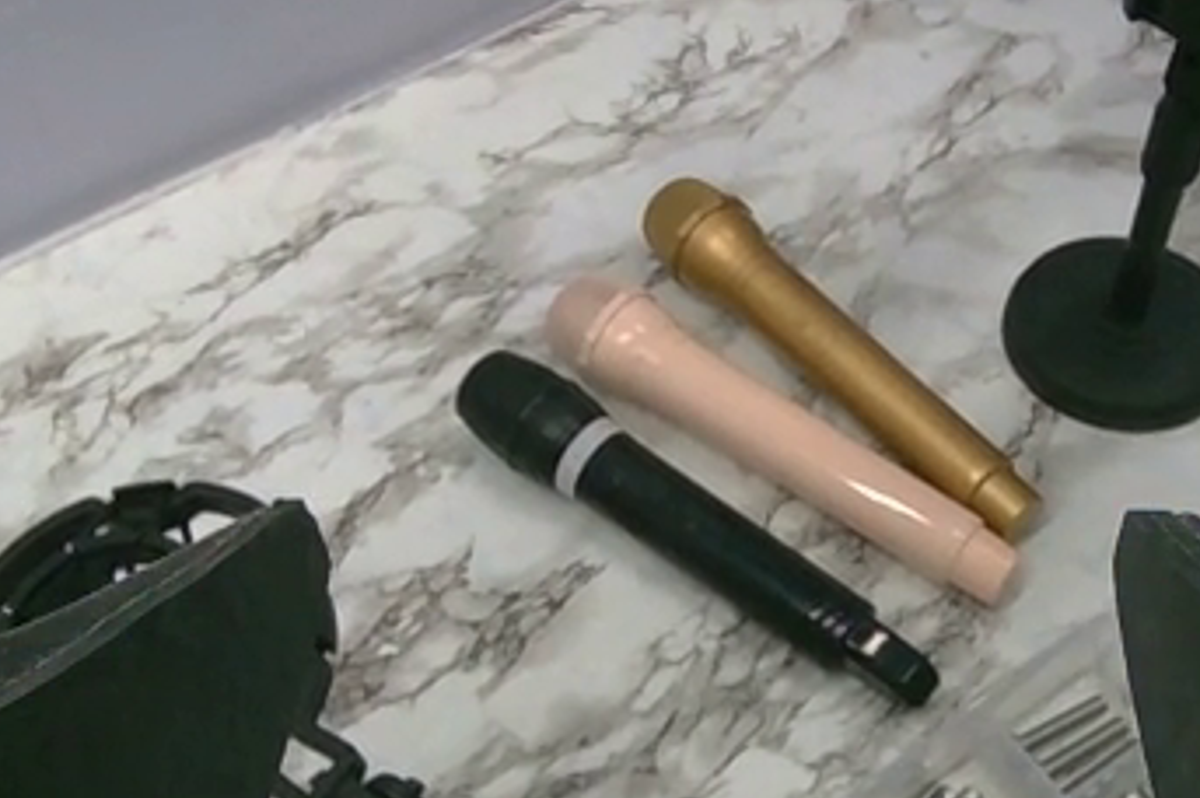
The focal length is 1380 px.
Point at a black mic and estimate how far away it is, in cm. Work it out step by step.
Pixel: (540, 421)
Opposite edges: (469, 376), (935, 687)
Span in the image = √((935 − 469)² + (687 − 376)²) = 560 px
Real span ≈ 23.4 cm
Depth = focal length × real span / span in the image = 1380 × 23.4 / 560 = 57.7 cm
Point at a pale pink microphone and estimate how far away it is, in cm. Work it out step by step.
Pixel: (610, 327)
Opposite edges: (557, 296), (1002, 593)
Span in the image = √((1002 − 557)² + (593 − 296)²) = 535 px
Real span ≈ 23.4 cm
Depth = focal length × real span / span in the image = 1380 × 23.4 / 535 = 60.4 cm
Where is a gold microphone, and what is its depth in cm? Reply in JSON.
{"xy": [711, 239], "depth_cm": 63.5}
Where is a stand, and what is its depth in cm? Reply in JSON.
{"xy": [1121, 334], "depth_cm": 63.1}
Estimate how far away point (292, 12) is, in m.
0.71
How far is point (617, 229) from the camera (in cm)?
69.5
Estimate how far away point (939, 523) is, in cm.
55.4
